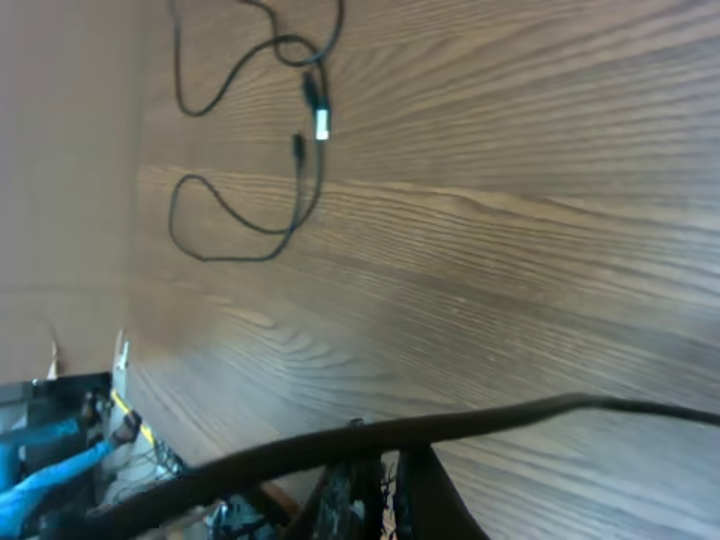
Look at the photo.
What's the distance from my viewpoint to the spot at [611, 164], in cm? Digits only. 29.2
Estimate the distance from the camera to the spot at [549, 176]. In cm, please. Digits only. 32.1
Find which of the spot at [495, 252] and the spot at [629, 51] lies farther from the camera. spot at [495, 252]
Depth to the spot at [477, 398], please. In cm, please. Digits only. 36.3
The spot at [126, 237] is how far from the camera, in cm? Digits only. 88.8
